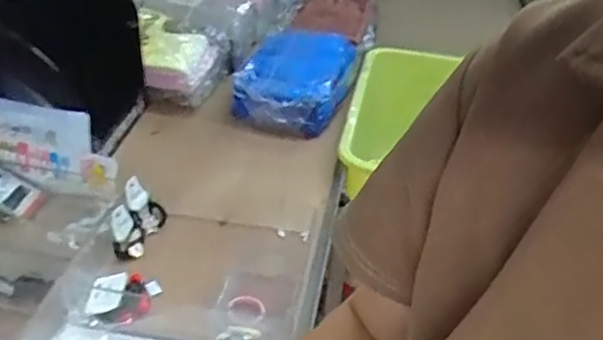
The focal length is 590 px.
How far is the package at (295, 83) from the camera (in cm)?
121.0
